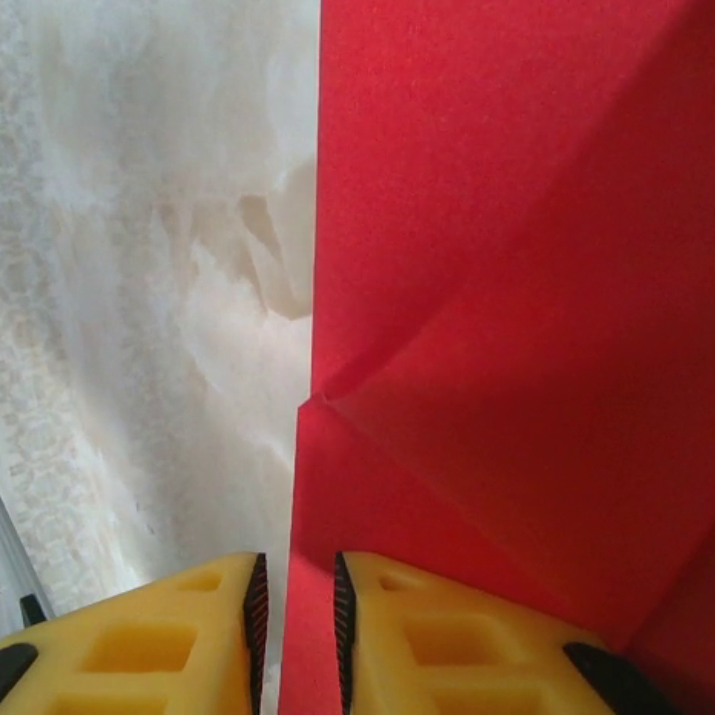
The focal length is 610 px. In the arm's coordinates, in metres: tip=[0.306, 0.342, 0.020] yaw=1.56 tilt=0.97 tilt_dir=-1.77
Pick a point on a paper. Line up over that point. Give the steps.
Paper: pixel (545, 286)
Going straight down, the gripper lands at: (330, 568)
Gap right in the image ≈ 0.028 m
Gap up in the image ≈ 0.049 m
Image right, in the arm's axes = (cos(yaw), sin(yaw)) = (cos(1.56), sin(1.56)) = (0.011, 1.000)
Image up, in the arm's axes = (-sin(yaw), cos(yaw)) = (-1.000, 0.011)
Move = gap right · image right + gap up · image up = 0.028 · (0.011, 1.000) + 0.049 · (-1.000, 0.011) = (-0.049, 0.029) m
Target = tip + move = (0.306, 0.342) + (-0.049, 0.029) = (0.257, 0.371) m
Distance to move = √((-0.049)² + 0.029²) = 0.057 m
Already lined up (within 0.02 m)? 0.057 ≥ 0.02, so no
